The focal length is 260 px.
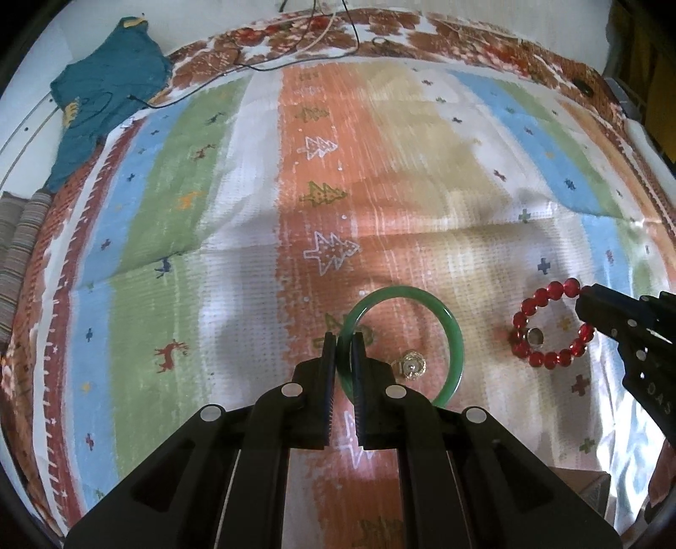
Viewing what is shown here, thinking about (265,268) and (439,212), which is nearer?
(265,268)

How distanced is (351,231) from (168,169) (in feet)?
0.83

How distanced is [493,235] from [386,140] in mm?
152

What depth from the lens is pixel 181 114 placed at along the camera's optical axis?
316 mm

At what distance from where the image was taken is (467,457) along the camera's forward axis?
49 millimetres

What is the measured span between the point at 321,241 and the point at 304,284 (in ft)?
0.12

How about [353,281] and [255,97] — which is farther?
[255,97]

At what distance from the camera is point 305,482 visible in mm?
126

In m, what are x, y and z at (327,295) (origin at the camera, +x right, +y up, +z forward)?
(-0.011, -0.012, 0.184)

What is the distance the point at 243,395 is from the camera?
152 mm

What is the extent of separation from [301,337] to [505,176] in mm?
265

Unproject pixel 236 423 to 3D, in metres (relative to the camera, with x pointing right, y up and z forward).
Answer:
(-0.030, -0.041, 0.061)

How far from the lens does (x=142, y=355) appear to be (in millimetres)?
162

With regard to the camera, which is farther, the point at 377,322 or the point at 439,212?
the point at 439,212

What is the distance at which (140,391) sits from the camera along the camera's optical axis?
0.15m

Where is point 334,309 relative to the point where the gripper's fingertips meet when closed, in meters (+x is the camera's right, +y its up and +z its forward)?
(-0.005, 0.013, 0.049)

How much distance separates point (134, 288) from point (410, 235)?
255mm

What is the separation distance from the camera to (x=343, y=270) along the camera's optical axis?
0.19 meters

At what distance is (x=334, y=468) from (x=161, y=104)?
0.66 metres

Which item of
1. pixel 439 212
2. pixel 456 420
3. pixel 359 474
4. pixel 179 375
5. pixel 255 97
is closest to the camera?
pixel 456 420

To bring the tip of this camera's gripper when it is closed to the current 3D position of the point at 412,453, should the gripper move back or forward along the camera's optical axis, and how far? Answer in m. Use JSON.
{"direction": "back", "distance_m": 0.082}

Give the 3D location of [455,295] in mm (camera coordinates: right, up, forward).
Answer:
(85, -13, 183)

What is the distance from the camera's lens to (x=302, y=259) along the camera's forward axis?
0.20m

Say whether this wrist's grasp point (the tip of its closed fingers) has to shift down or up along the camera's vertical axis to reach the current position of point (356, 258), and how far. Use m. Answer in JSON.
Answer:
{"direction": "up", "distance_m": 0.050}

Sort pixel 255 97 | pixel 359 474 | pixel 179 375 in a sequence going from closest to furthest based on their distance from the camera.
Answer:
1. pixel 359 474
2. pixel 179 375
3. pixel 255 97

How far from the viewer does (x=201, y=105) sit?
318mm

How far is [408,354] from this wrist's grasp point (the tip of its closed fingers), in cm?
5.9
